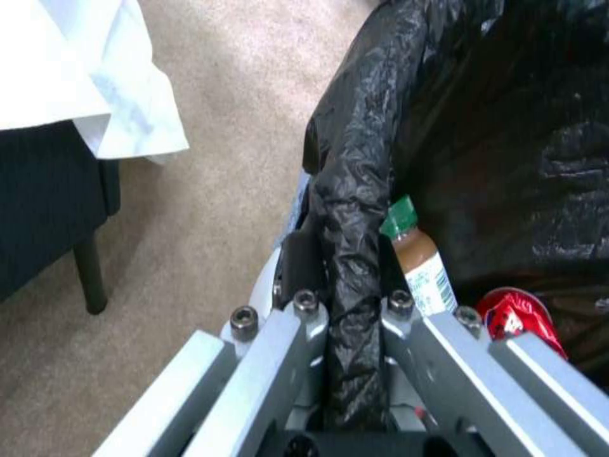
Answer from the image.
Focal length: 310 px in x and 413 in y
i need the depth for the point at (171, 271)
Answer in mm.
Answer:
It's 521mm away.
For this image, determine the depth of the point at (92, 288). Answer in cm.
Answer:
About 41.0cm from the camera.
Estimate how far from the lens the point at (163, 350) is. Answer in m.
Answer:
Looks like 0.470m.
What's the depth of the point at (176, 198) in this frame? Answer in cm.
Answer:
Somewhere near 57.8cm.
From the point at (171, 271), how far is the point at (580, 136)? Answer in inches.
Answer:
My estimate is 20.6in.
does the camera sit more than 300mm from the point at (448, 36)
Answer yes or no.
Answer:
No.
